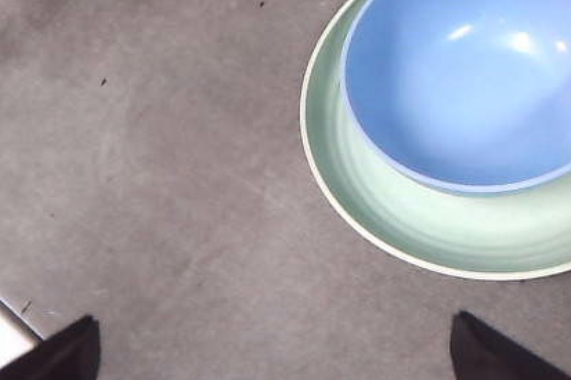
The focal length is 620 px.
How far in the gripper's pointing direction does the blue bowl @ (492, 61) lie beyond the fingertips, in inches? The blue bowl @ (492, 61): 9.9 in.
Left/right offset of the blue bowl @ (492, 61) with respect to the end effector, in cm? Close to 12.3 cm right.
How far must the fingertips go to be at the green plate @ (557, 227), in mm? The green plate @ (557, 227) is 234 mm away.
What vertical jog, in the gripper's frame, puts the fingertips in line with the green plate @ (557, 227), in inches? Shift 2.4 in down.
